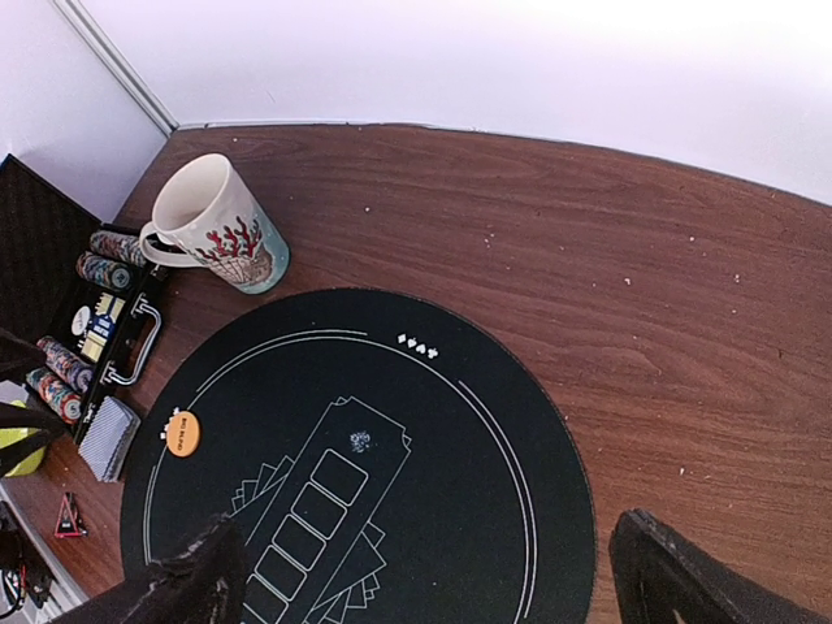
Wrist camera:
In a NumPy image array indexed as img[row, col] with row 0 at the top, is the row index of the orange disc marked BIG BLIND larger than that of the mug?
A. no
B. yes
B. yes

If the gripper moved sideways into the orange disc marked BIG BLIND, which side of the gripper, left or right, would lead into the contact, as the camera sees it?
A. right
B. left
B. left

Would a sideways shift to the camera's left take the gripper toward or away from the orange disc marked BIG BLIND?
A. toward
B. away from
A. toward

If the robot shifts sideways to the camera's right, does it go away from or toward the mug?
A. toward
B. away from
B. away from

